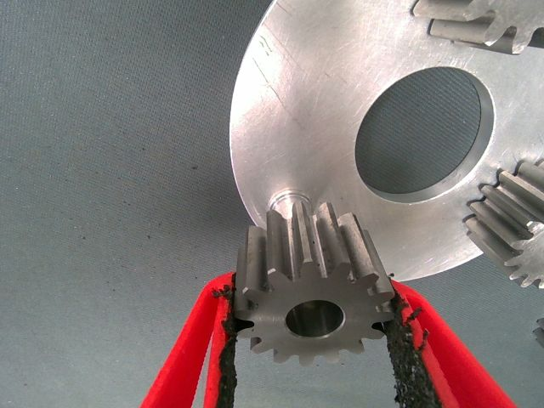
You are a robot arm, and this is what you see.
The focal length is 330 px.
**I'm trying to figure out if the plate at pixel (314, 110) or point (432, 14) is closer to the camera. Which?**
point (432, 14)

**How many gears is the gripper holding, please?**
The gripper is holding one gear.

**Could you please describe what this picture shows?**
A red gripper with black pads is holding a metal gear near a round metal plate with a large central hole and other gears on it, all over a dark grey surface.

**what depth is point (442, 103) at
Report lengths in centimeters. Number only.**
12.1

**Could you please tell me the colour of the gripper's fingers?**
Red and black

